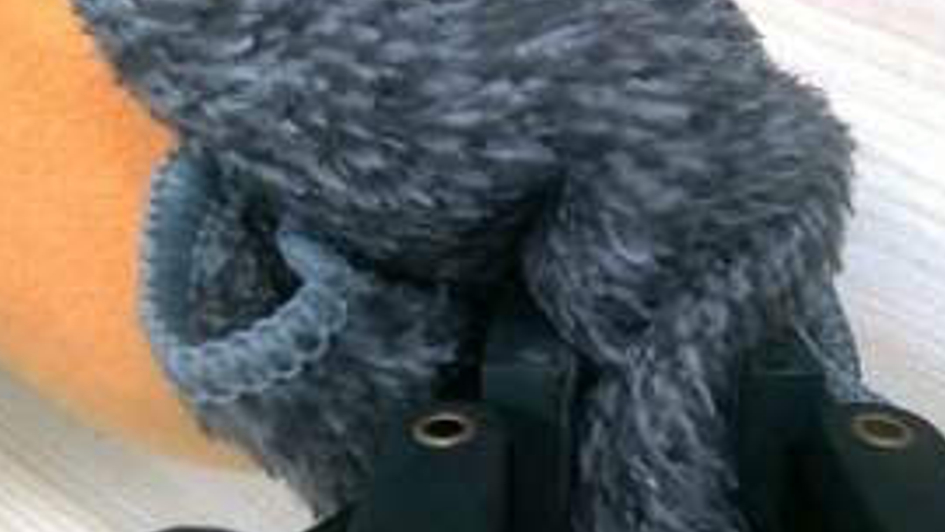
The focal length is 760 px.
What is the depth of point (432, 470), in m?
0.066
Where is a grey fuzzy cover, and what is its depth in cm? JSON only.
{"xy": [425, 26], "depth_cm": 7.2}
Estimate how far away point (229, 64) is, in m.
0.070
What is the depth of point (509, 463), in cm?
6.9
